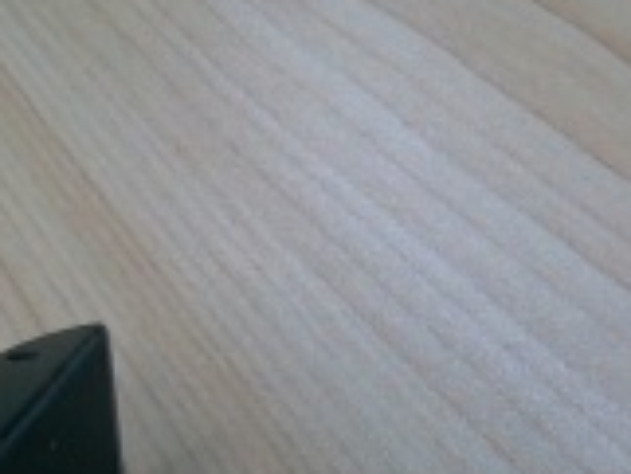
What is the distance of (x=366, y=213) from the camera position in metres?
0.12

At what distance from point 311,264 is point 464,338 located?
0.02 metres

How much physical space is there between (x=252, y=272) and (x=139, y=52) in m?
0.05

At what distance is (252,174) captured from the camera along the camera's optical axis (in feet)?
0.42

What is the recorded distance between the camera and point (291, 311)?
11.5 cm

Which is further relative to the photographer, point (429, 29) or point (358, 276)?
point (429, 29)

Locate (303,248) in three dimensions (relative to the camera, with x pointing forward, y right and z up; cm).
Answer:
(12.0, -0.1, -0.2)

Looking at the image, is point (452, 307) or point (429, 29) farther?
point (429, 29)

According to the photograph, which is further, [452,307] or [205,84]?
[205,84]

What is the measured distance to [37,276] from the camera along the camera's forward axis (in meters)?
0.12

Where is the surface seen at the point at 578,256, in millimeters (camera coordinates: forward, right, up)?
(116, 37, -3)

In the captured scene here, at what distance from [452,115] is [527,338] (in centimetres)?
3.9

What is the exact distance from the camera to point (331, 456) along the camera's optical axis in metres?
0.10

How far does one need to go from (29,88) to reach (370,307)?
6.6 cm

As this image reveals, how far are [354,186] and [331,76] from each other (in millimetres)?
22

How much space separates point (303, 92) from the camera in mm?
136

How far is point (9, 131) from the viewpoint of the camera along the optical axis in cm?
13.4

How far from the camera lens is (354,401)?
0.11 meters

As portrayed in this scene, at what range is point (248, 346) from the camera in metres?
0.11

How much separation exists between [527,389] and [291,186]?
0.04 meters

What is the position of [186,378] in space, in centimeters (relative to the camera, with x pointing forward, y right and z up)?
(11.0, -1.6, -1.8)
